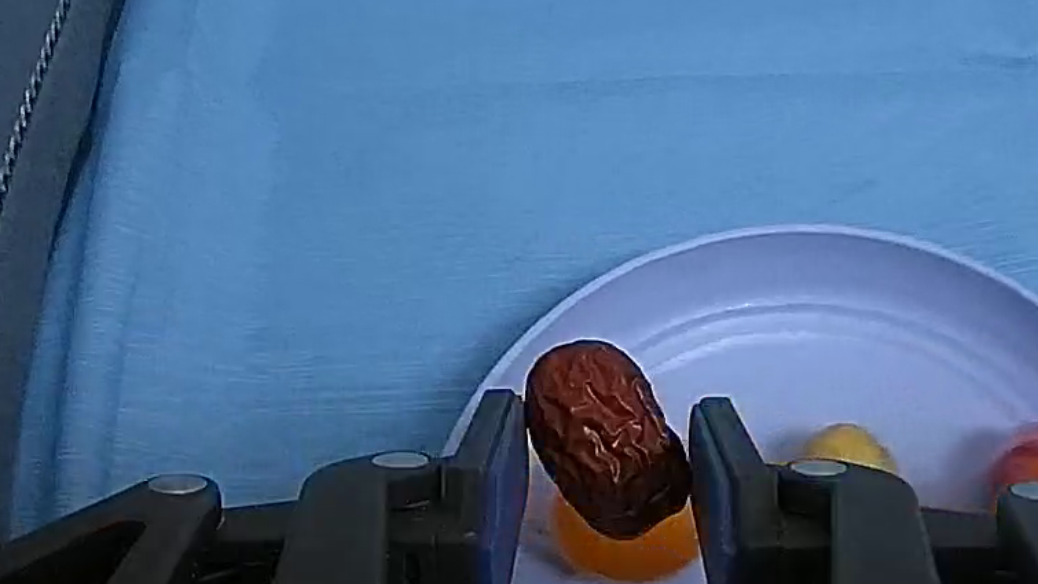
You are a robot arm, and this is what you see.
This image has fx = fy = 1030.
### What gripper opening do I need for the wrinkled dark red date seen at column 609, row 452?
1.8 centimetres

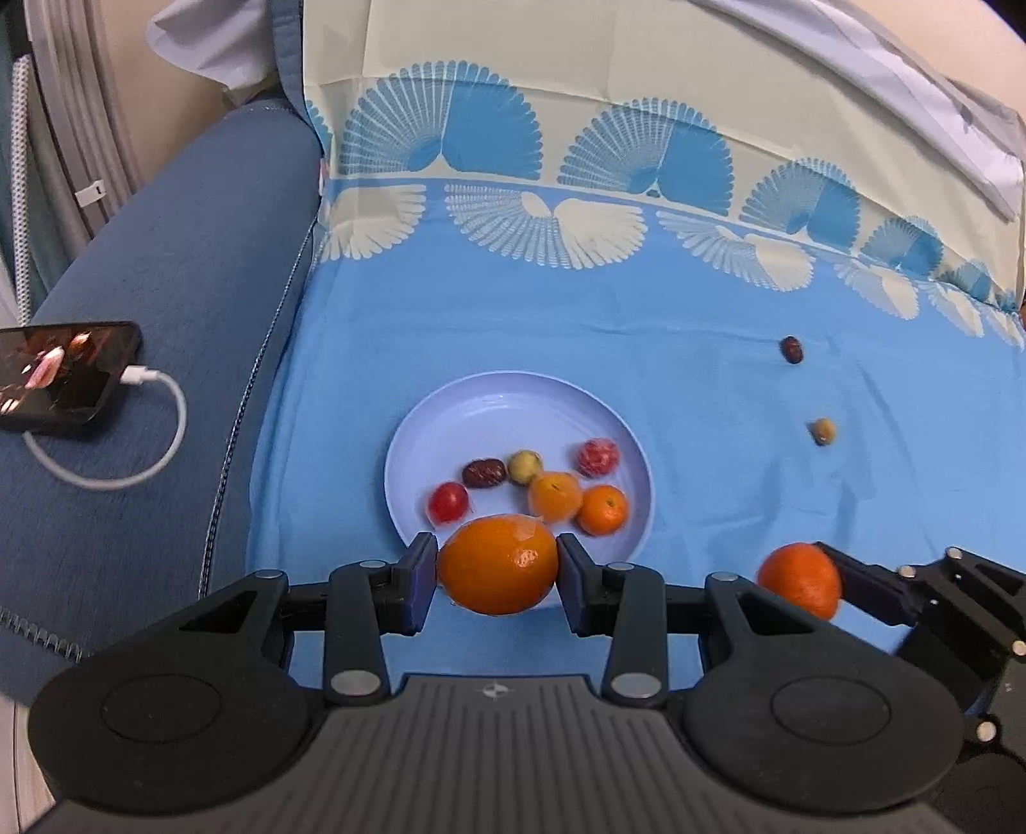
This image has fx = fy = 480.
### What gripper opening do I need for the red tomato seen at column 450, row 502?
2.9 centimetres

